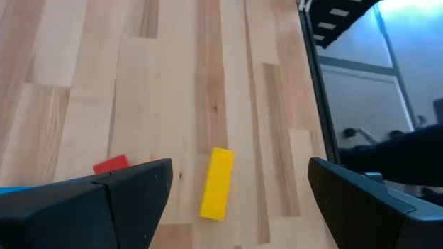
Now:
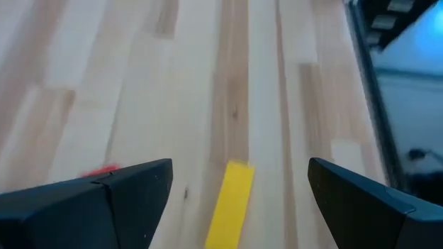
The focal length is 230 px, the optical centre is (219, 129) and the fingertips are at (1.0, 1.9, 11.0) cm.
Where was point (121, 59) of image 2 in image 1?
[110, 58]
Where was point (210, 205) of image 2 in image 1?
[200, 184]
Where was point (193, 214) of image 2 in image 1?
[188, 191]
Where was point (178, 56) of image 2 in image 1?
[163, 56]
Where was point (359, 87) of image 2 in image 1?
[310, 83]
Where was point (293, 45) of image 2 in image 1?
[259, 47]
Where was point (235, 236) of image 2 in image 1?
[223, 206]
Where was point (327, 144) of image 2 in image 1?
[286, 132]
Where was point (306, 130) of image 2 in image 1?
[270, 121]
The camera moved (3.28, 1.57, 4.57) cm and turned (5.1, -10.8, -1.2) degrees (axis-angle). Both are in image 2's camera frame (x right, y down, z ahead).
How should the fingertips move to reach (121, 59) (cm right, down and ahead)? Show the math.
Match in image 1: (110, 58)
Lens distortion: small
With the camera's turn undone = (110, 58) rotated by (-5.1, 10.8, 1.2) degrees = (162, 82)
Parallax in x = 162 - 121 = 41 px
Pixels from centre = 162 - 219 = -57 px
Depth = (focal length * move right - pixels from centre * move ahead) / parallax = (230 * 3.28 - (-57) * 4.57) / 41 = (754.4 - (-260.49)) / 41 = 1014.89 / 41 = 24.8 cm
Right of the camera = (x - centre x) * depth / focal length = (121 - 219) * 24.8 / 230 = -10.6 cm
Down from the camera = (y - centre y) * depth / focal length = (59 - 129) * 24.8 / 230 = -7.5 cm
Offset = (right, down, depth) - fingertips = (-10.6, -7.5, 24.8) - (1.0, 1.9, 11.0) = (-11.6, -9.4, 13.8) cm
Between the fingers? no
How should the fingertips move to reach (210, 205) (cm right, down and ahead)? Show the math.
Match in image 1: (200, 184)
Lens distortion: small
With the camera's turn undone = (200, 184) rotated by (-5.1, 10.8, 1.2) degrees = (242, 206)
Parallax in x = 242 - 210 = 32 px
Pixels from centre = 242 - 219 = 23 px
Depth = (focal length * move right - pixels from centre * move ahead) / parallax = (230 * 3.28 - 23 * 4.57) / 32 = (754.4 - 105.11) / 32 = 649.29 / 32 = 20.3 cm
Right of the camera = (x - centre x) * depth / focal length = (210 - 219) * 20.3 / 230 = -0.8 cm
Down from the camera = (y - centre y) * depth / focal length = (205 - 129) * 20.3 / 230 = 6.7 cm
Offset = (right, down, depth) - fingertips = (-0.8, 6.7, 20.3) - (1.0, 1.9, 11.0) = (-1.8, 4.8, 9.3) cm
Between the fingers? no
